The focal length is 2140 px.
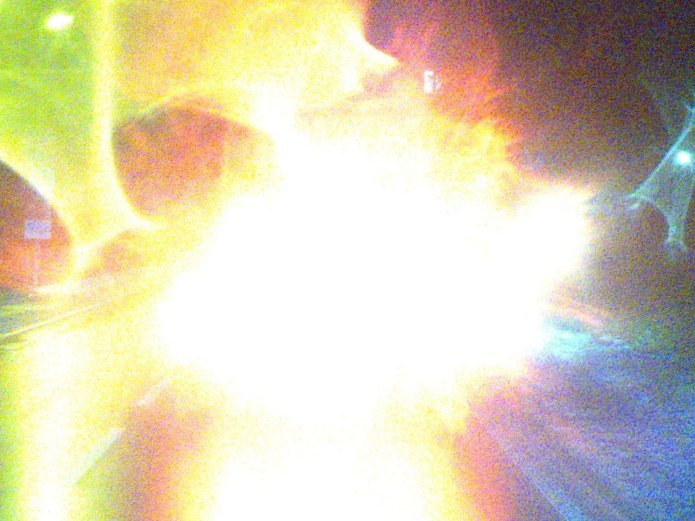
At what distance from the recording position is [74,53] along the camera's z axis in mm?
48195

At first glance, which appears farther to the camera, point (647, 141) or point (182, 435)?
point (647, 141)

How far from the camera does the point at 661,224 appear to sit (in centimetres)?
4624

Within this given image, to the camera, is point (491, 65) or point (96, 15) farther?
point (491, 65)

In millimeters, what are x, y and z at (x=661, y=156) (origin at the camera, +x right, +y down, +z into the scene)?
(6841, -2261, 46533)

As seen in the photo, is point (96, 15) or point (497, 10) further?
point (497, 10)

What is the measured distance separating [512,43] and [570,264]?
2518cm

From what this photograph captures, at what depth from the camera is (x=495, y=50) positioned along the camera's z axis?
70513 millimetres

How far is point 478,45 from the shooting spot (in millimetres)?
70294

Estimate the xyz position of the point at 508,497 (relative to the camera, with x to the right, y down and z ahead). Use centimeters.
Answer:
(99, 145, 1311)

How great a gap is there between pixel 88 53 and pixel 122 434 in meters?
32.4

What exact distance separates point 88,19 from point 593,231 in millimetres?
11840

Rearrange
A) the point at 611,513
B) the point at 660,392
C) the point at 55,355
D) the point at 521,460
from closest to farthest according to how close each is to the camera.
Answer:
the point at 611,513 < the point at 521,460 < the point at 660,392 < the point at 55,355

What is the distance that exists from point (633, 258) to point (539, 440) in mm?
30021

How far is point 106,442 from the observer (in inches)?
638

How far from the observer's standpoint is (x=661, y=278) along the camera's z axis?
1820 inches

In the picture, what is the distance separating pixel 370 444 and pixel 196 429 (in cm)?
145

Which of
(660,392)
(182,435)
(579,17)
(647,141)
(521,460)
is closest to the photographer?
(521,460)

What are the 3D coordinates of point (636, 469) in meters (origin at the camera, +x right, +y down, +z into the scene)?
(1.89, 1.37, 14.02)

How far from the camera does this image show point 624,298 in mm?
39495

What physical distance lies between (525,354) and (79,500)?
114ft

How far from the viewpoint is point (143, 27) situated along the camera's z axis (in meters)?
49.6

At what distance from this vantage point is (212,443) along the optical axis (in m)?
17.3
